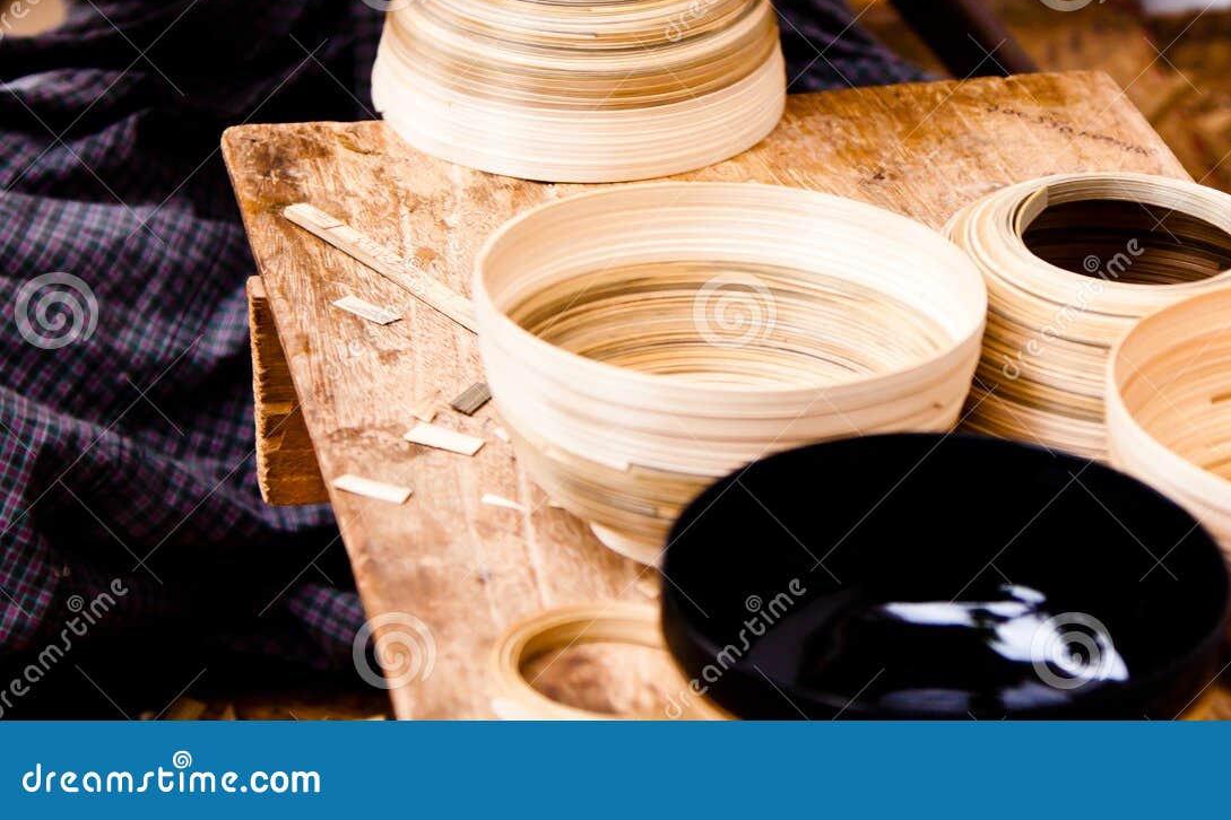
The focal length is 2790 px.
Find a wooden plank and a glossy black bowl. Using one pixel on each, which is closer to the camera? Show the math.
Wooden plank: at (433, 355), depth ≈ 80.7 cm
Glossy black bowl: at (939, 586), depth ≈ 67.7 cm
Comparison: 67.7 < 80.7
Closer to the camera: glossy black bowl
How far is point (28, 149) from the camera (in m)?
1.066
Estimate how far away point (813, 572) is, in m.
0.674
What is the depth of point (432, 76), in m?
0.930
